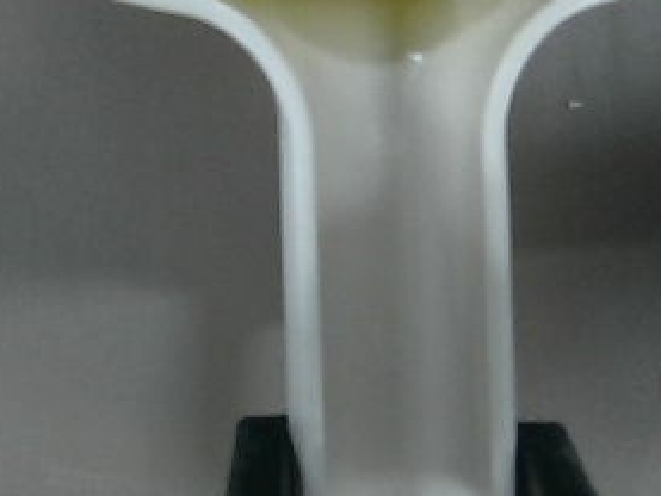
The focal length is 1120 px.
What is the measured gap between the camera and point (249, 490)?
0.132m

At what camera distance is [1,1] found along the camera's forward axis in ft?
0.675

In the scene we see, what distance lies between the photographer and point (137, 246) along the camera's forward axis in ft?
0.719

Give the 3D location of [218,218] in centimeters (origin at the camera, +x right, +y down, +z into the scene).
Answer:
(-2.2, -0.6, 21.9)

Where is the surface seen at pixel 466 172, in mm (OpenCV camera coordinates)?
(19, -11, 157)

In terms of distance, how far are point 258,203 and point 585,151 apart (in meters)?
0.065

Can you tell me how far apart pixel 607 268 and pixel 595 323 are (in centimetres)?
1.2

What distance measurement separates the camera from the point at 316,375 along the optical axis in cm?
15.4

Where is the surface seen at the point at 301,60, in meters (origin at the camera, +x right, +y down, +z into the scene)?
(-0.004, -0.026, 0.156)

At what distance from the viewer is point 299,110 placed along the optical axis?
6.12 inches

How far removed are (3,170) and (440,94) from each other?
0.096m

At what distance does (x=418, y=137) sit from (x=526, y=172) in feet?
0.213

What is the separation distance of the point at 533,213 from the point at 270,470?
10.3 cm

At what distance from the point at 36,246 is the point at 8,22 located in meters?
0.043

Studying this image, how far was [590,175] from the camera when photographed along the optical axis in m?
0.221

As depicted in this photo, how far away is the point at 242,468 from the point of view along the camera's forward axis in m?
0.138

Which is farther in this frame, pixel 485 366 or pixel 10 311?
pixel 10 311

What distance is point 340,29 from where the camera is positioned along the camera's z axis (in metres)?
0.161

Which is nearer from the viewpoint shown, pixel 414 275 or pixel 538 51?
pixel 414 275

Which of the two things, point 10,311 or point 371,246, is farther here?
point 10,311

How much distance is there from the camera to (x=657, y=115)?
0.219m
